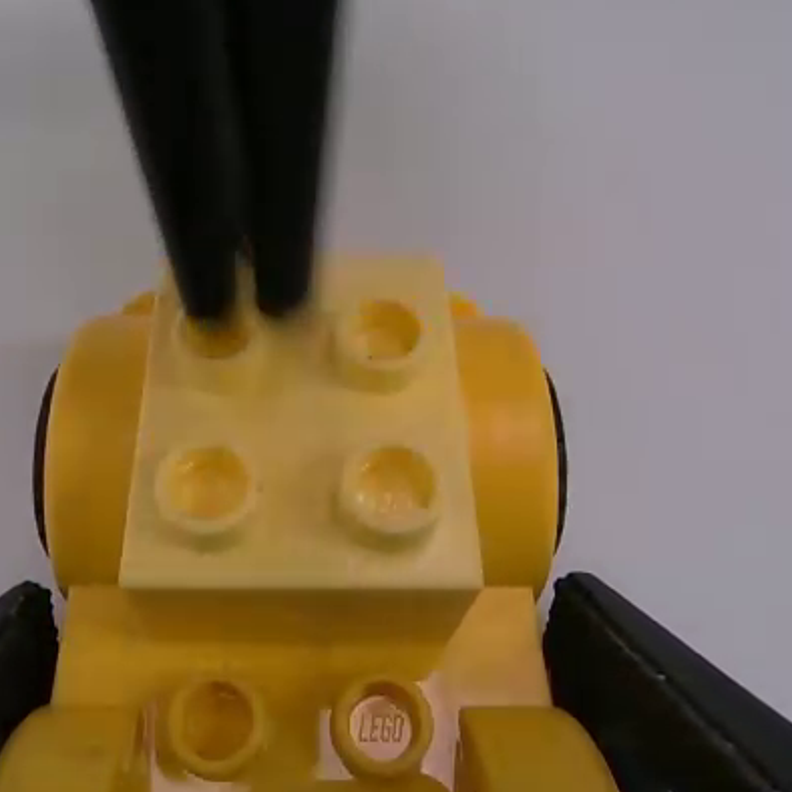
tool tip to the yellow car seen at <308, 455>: 1.3 in
